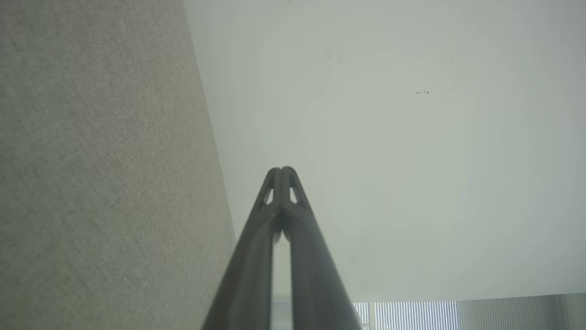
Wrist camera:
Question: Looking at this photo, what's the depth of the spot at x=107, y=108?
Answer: 16.7 cm

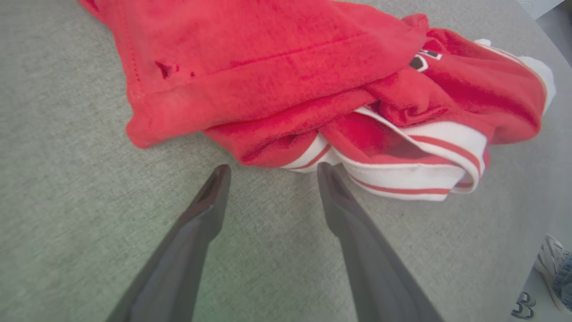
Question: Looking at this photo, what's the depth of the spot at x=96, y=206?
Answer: 10.1 cm

